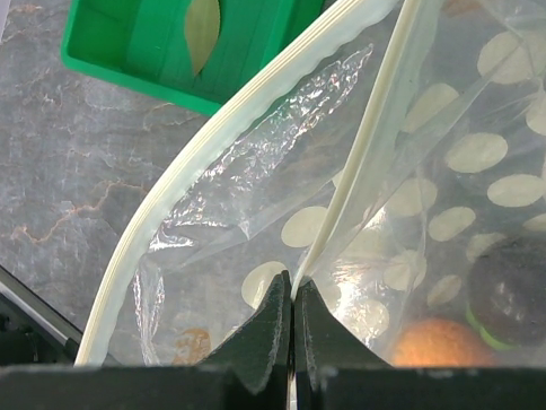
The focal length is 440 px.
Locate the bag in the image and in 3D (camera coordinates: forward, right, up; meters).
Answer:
(443, 345), at (0.265, 0.107, -0.087)

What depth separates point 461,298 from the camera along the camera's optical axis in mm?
278

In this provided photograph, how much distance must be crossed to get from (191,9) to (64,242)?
29.8cm

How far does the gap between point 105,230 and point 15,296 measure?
0.18 m

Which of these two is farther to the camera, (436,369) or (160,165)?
(160,165)

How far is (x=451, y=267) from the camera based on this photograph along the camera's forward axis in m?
0.28

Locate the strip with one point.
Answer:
(212, 138)

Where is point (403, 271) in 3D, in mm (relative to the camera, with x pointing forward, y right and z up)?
(275, 83, -42)

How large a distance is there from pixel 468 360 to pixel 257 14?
0.33 metres

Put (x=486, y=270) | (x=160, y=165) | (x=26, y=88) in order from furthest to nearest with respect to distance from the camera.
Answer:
(x=26, y=88) > (x=160, y=165) > (x=486, y=270)

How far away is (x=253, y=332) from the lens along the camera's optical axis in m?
0.09

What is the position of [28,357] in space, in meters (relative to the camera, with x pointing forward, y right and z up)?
(0.516, -0.281, -0.176)

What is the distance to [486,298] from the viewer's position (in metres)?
0.27

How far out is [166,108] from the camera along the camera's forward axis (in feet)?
1.50

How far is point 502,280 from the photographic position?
0.885 feet

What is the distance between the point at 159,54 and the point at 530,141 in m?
0.36

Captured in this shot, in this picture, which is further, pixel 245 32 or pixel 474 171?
pixel 245 32

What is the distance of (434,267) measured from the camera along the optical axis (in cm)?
28.3

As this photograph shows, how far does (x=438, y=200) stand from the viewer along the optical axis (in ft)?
0.87
